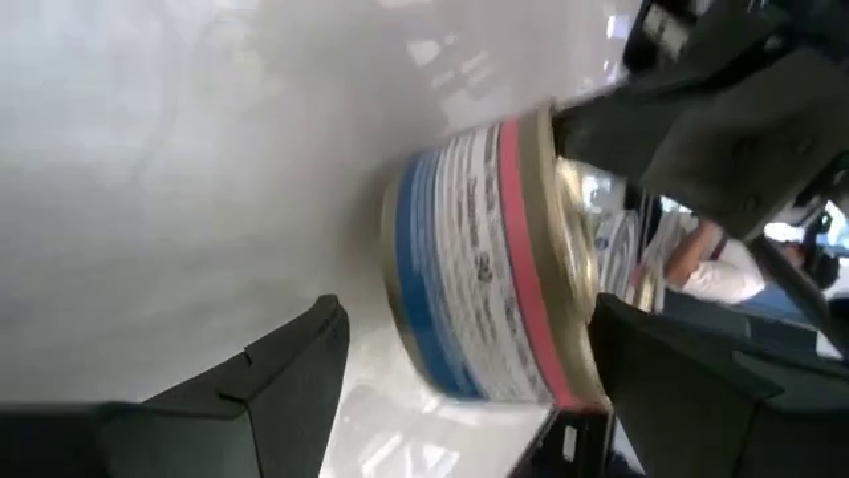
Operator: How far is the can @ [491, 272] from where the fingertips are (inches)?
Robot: Close to 0.6 in.
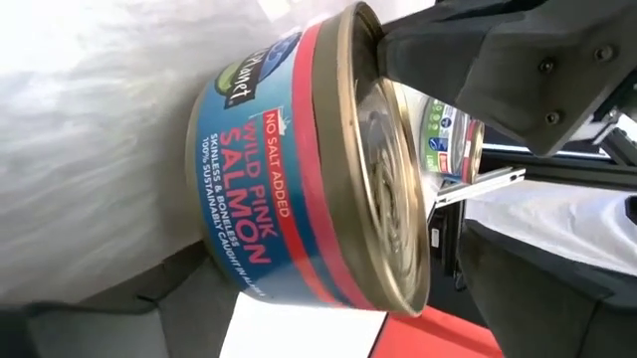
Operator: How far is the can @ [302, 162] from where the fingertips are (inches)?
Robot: Close to 1.9 in.
